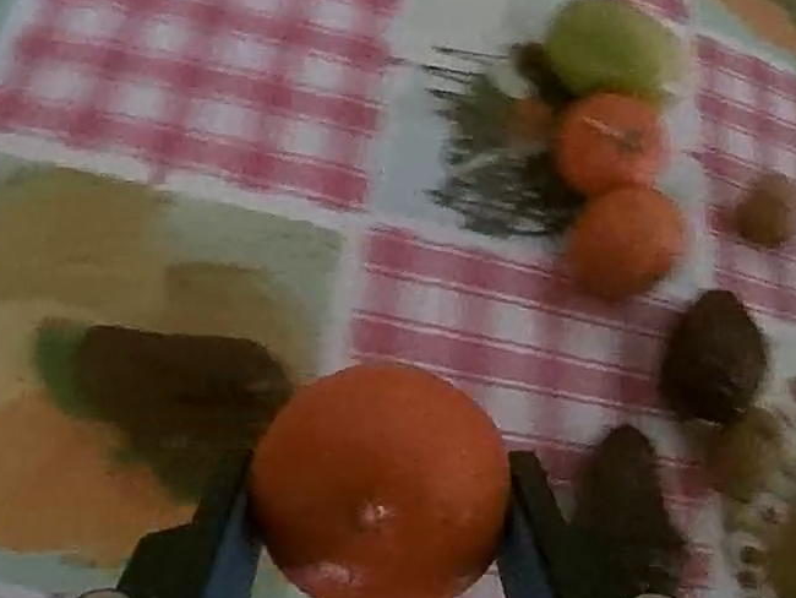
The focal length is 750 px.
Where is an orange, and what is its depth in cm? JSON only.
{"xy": [379, 483], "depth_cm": 9.8}
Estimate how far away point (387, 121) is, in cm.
23.7
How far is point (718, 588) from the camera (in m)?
0.201
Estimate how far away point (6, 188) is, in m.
0.197
